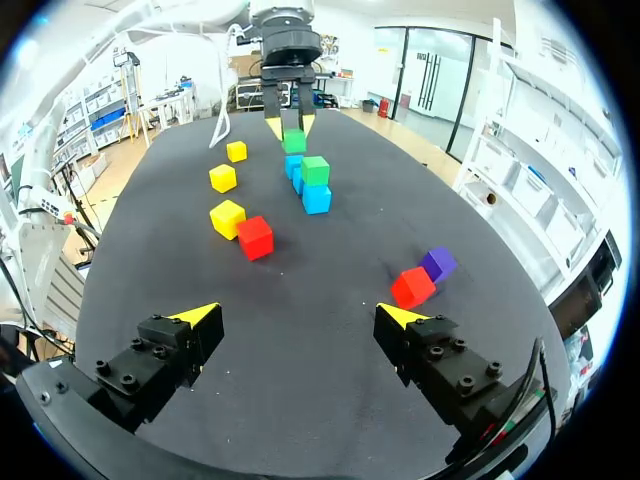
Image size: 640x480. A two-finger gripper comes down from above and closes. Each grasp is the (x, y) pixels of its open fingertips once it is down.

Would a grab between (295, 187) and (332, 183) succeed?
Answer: Yes

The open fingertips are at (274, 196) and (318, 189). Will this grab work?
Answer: No

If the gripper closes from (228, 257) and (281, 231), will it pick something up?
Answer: Yes

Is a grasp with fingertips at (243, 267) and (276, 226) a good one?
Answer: Yes

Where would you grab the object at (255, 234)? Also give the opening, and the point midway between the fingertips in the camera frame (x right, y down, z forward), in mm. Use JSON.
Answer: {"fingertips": [[232, 252], [277, 234]], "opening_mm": 54, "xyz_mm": [-56, 11, 224]}

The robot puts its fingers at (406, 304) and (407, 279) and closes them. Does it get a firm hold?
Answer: No

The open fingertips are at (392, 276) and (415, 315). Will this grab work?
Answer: Yes

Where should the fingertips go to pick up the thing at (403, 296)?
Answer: [[407, 269], [409, 317]]

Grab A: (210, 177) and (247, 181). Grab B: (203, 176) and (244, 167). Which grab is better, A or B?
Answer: A

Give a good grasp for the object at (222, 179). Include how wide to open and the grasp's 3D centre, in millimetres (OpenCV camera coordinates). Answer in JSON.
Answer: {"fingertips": [[203, 185], [245, 180]], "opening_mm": 70, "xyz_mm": [-129, -79, 306]}

